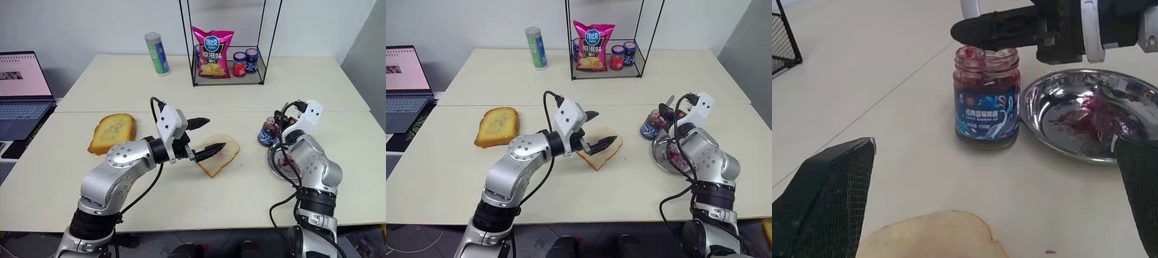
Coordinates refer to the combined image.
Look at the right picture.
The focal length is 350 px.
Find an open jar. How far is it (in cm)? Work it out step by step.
Pixel: (987, 95)
Edges: (986, 50), (986, 148)
Size in the image = 148 − 50 = 98 px
Actual size ≈ 8.2 cm
Distance = focal length × actual size / size in the image = 350 × 8.2 / 98 = 29.3 cm
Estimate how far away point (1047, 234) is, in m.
0.240
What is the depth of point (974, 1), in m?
0.287
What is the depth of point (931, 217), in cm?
24.1
